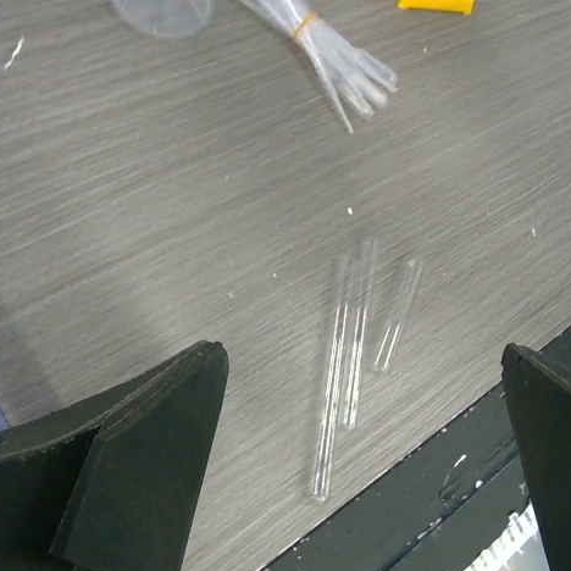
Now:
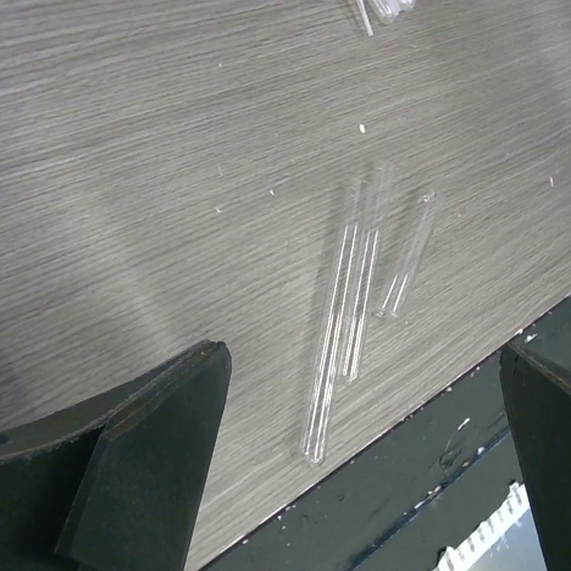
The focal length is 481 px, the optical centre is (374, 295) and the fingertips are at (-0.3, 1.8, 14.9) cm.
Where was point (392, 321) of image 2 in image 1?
[386, 374]
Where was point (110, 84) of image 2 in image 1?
[142, 207]
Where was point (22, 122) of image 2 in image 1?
[79, 246]
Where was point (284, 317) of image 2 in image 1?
[291, 378]
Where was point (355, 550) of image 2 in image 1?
out of view
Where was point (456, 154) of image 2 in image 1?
[438, 220]
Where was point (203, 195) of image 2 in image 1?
[218, 284]
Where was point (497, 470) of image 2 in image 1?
[496, 501]
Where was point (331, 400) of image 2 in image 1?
[334, 446]
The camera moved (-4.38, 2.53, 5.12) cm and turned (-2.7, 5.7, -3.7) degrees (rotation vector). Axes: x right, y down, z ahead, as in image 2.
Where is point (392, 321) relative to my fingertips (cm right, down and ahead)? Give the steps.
In image 1: (386, 374)
Lens distortion: small
With the camera's turn undone = (386, 374) rotated by (2.7, -5.7, 3.7) degrees = (334, 350)
Shift in x = 334 - 392 = -58 px
Pixels from centre = 334 - 374 = -40 px
Depth = (focal length · move right - pixels from centre · move ahead) / shift = (481 · (-4.38) - (-40) · 5.12) / (-58) = (-2106.78 - (-204.8)) / (-58) = -1901.98 / (-58) = 32.8 cm
Right of the camera = (x - centre x) · depth / focal length = (392 - 374) · 32.8 / 481 = 1.2 cm
Down from the camera = (y - centre y) · depth / focal length = (321 - 295) · 32.8 / 481 = 1.8 cm
From the fingertips = (right, down, depth) - fingertips = (1.2, 1.8, 32.8) - (-0.3, 1.8, 14.9) = (1.5, 0.0, 17.9) cm
Between the fingers? no
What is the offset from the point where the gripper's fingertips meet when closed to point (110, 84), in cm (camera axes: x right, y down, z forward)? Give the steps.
In image 1: (142, 207)
Lens distortion: small
With the camera's turn undone = (142, 207) rotated by (2.7, -5.7, 3.7) degrees = (84, 160)
Shift in y = 160 - 84 = 76 px
Pixels from centre = 160 - 295 = -135 px
Depth = (focal length · move down - pixels from centre · move ahead) / shift = (481 · 2.53 - (-135) · 5.12) / 76 = (1216.93 - (-691.2)) / 76 = 1908.13 / 76 = 25.1 cm
Right of the camera ≈ -14.0 cm
Down from the camera ≈ -11.2 cm
From the fingertips = (right, down, depth) - fingertips = (-14.0, -11.2, 25.1) - (-0.3, 1.8, 14.9) = (-13.7, -13.0, 10.2) cm
Between the fingers? no
